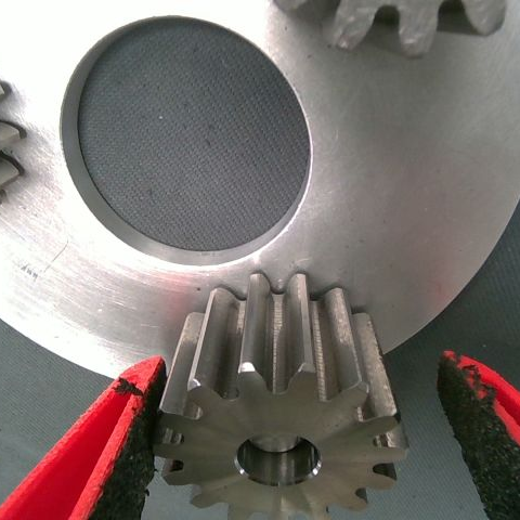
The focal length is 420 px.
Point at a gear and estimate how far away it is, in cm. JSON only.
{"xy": [280, 417], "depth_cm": 7.6}
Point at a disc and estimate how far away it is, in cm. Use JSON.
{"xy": [403, 195], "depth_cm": 8.6}
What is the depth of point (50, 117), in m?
0.082
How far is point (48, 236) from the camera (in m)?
0.095
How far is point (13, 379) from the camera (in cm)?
12.6
